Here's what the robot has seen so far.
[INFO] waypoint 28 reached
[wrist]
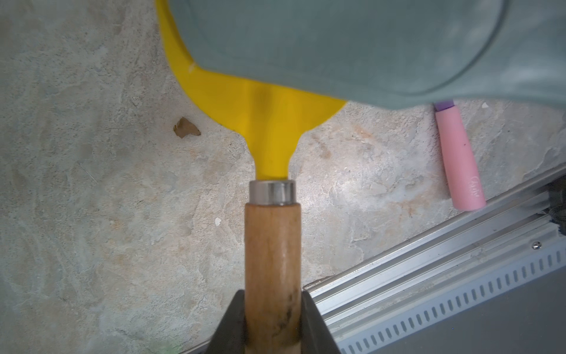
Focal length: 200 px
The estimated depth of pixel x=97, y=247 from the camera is 218 mm.
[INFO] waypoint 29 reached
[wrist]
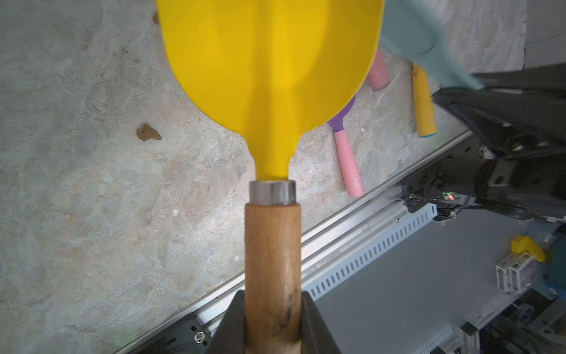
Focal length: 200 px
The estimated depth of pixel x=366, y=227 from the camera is 370 mm.
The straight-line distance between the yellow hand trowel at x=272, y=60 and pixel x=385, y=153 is 330 mm.
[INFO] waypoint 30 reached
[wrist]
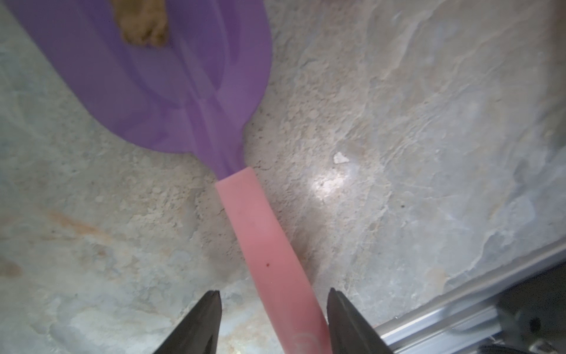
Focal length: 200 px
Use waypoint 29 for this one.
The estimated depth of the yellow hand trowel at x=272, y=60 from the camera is 76 mm.
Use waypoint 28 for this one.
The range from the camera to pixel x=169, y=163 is 199 mm.
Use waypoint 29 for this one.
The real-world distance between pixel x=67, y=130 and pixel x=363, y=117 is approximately 375 mm.
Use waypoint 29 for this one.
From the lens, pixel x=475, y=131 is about 176 mm away.
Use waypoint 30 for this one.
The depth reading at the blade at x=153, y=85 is 78 mm.
